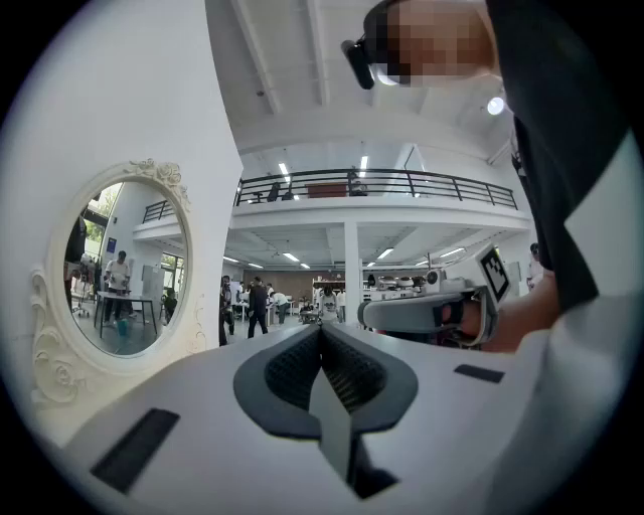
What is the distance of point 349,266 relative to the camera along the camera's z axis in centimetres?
230.8

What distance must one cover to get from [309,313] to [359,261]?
10.363ft

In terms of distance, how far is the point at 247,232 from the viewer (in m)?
3.124

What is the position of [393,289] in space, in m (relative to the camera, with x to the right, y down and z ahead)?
(1.222, 0.588, 2.380)

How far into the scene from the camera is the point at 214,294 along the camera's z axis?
2.234 ft

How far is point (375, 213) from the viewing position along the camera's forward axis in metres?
2.478

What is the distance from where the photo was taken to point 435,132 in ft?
8.273

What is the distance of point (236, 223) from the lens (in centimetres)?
281.4

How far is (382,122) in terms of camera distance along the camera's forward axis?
8.557 ft

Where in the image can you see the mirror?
[122,267]

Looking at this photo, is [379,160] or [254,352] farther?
[379,160]

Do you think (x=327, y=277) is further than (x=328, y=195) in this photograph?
Yes

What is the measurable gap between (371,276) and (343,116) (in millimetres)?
3519

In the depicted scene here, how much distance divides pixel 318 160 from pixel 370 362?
436.4 centimetres

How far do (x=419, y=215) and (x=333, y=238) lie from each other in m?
1.831

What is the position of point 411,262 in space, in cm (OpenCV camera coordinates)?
(285.9, 24.5, 442.8)

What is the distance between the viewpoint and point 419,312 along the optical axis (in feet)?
0.373
